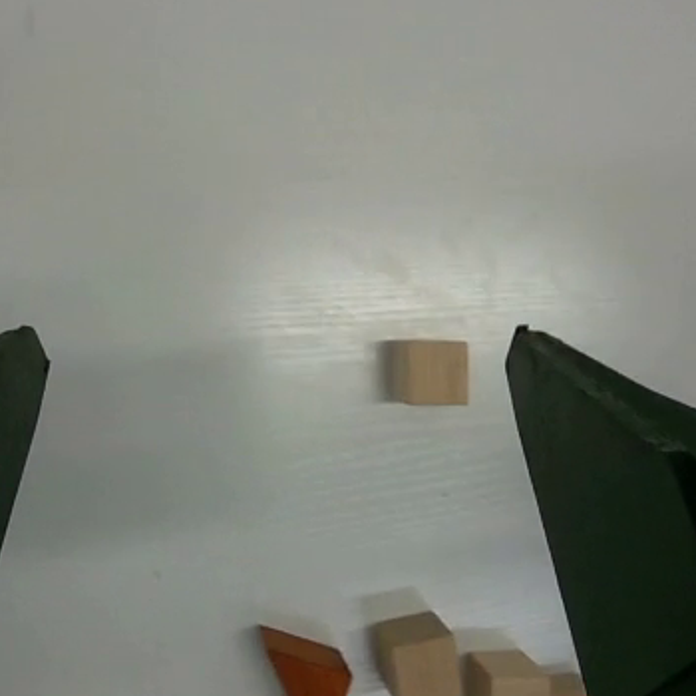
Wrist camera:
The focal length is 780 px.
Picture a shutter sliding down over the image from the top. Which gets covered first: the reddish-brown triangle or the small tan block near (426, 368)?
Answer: The small tan block.
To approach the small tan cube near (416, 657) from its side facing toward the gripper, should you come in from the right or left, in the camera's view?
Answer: Left.
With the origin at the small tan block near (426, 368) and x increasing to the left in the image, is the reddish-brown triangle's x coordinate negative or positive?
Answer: Positive.
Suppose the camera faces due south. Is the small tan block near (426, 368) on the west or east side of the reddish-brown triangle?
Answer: West.
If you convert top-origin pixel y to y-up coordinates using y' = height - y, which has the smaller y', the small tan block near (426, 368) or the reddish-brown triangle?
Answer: The reddish-brown triangle.
